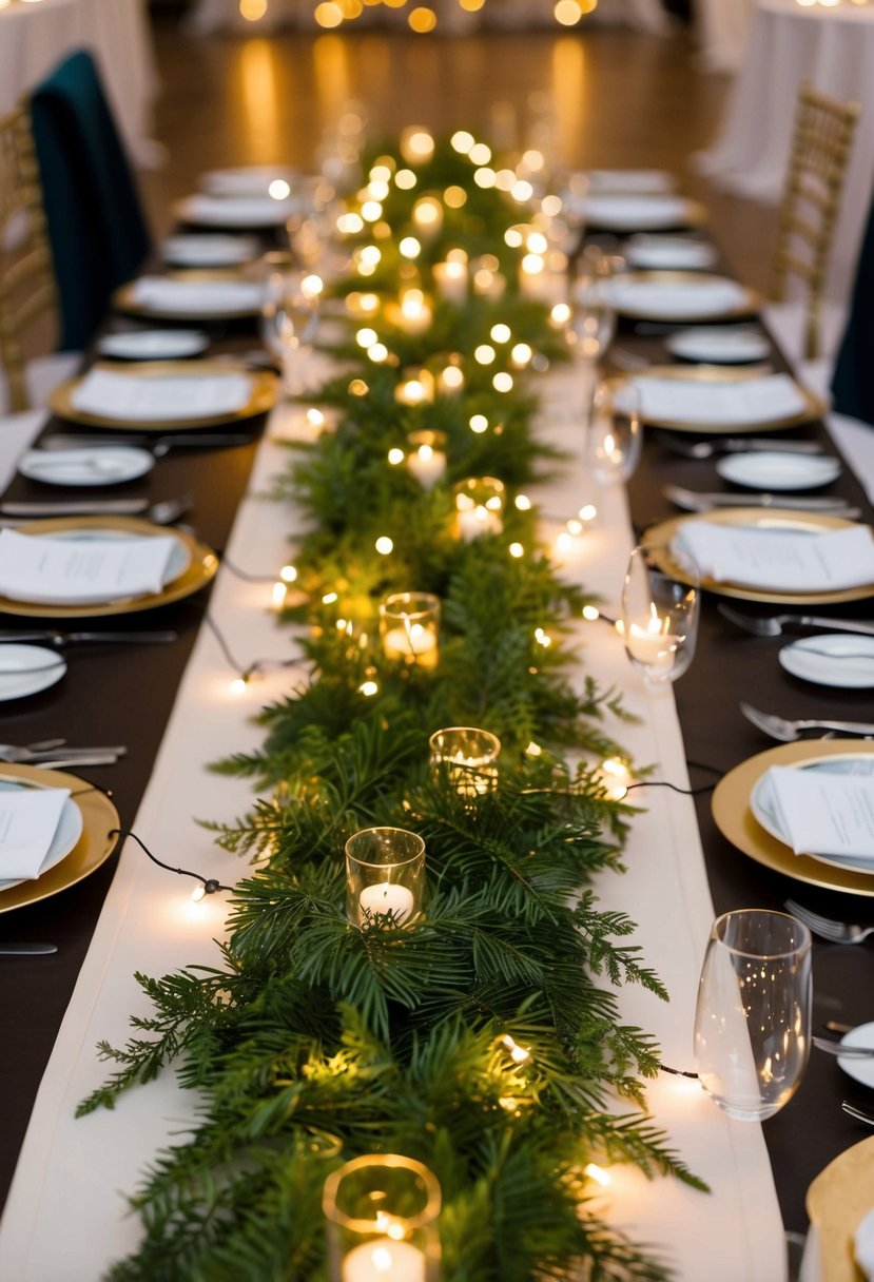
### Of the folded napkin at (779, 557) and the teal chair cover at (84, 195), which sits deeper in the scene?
the teal chair cover

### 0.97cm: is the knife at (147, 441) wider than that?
yep

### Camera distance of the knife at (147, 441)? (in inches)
about 113.4in

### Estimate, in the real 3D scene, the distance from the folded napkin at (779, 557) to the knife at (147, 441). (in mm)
about 830mm

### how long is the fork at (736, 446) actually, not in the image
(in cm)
about 19.3cm

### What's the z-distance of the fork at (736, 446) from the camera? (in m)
about 2.852m

